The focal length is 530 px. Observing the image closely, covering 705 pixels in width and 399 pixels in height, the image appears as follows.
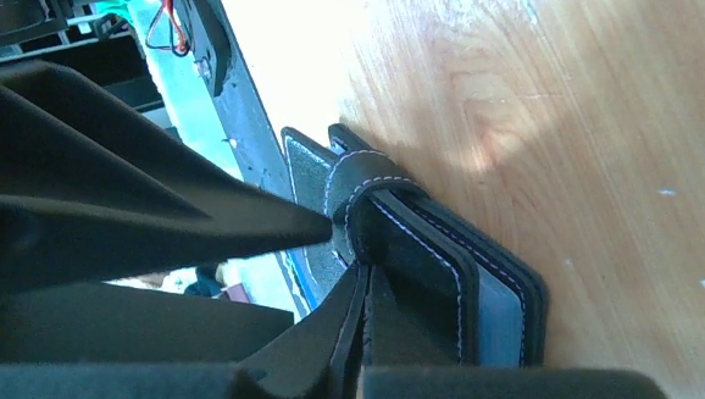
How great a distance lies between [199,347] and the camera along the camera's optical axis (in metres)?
0.14

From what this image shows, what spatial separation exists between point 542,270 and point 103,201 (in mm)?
93

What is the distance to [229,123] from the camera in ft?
1.17

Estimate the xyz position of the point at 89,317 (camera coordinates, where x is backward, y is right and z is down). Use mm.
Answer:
(-140, -68, 31)

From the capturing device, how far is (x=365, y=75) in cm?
15.3

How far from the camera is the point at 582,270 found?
0.314 ft

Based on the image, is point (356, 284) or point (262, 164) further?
point (262, 164)

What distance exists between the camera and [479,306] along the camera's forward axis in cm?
11.2

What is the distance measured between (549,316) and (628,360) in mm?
20

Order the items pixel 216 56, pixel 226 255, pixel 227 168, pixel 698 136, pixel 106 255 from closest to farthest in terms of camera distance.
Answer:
pixel 698 136 → pixel 106 255 → pixel 226 255 → pixel 216 56 → pixel 227 168

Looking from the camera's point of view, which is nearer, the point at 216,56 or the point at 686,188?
the point at 686,188

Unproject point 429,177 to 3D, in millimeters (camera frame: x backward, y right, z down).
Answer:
(-138, 21, -6)

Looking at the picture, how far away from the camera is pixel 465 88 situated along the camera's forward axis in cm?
11.0

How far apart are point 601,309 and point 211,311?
0.11 m

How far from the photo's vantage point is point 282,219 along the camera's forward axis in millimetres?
132

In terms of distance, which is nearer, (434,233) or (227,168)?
(434,233)

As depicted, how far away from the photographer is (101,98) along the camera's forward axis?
132mm

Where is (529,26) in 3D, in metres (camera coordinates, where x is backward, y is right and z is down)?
(-0.087, 0.030, -0.029)

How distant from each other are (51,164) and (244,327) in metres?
0.07

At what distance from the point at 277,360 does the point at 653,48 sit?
70 millimetres

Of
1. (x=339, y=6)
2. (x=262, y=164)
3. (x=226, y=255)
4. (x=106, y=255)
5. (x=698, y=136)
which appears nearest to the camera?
(x=698, y=136)

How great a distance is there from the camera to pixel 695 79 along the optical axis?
64mm

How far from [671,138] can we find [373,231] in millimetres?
82
